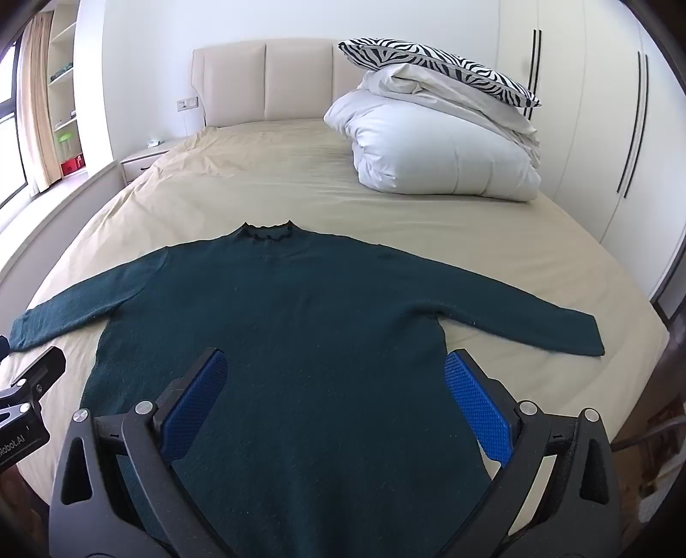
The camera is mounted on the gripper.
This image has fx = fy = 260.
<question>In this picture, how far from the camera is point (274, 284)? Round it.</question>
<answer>Around 0.42 m.</answer>
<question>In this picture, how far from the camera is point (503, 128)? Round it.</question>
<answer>Around 0.67 m.</answer>
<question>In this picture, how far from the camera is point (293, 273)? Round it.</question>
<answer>Around 0.45 m.</answer>
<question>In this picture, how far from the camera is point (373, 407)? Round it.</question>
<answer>Around 0.29 m.</answer>
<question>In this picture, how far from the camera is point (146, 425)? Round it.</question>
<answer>Around 0.05 m.</answer>
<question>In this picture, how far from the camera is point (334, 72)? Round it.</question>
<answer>Around 1.41 m.</answer>
